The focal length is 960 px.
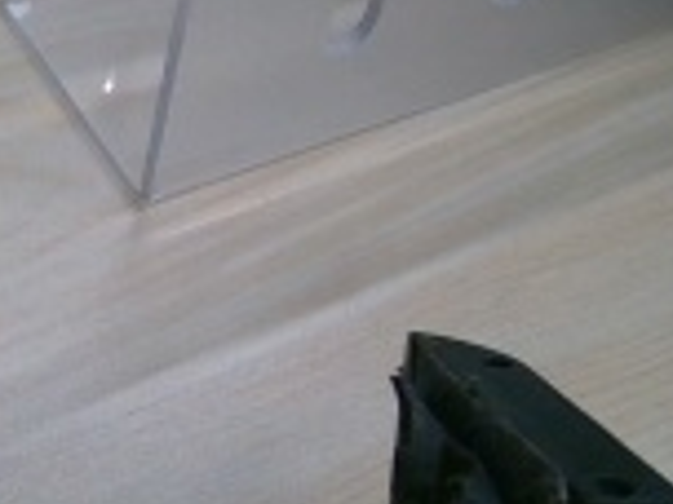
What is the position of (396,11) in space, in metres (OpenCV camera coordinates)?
(0.009, -0.042, 0.180)

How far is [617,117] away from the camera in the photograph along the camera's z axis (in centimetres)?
23.7

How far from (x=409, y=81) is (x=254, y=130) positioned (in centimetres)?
3.8

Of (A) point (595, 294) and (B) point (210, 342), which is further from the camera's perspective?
(A) point (595, 294)

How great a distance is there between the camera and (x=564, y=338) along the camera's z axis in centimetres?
19.2

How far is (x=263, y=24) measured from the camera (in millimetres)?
159

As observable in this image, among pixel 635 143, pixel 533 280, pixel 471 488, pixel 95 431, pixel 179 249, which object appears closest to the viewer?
pixel 471 488

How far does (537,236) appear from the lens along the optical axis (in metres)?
0.21

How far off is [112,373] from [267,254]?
1.60 inches

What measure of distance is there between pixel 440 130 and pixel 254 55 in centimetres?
6.5

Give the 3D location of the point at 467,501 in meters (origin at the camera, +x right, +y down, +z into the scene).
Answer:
(0.011, 0.022, 0.088)

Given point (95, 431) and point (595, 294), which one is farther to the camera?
point (595, 294)

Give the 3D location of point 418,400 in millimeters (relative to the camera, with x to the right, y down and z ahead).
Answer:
(8, 16, 103)

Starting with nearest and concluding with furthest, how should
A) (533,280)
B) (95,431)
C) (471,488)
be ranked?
(471,488) → (95,431) → (533,280)

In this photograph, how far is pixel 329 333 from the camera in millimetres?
177

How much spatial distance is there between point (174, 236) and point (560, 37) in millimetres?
99

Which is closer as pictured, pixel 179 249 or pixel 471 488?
pixel 471 488

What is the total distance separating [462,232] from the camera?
0.663ft

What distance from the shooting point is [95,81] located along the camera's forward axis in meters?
0.20

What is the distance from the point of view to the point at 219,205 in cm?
18.8

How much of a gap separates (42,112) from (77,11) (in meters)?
0.03

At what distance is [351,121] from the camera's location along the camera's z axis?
0.20 meters
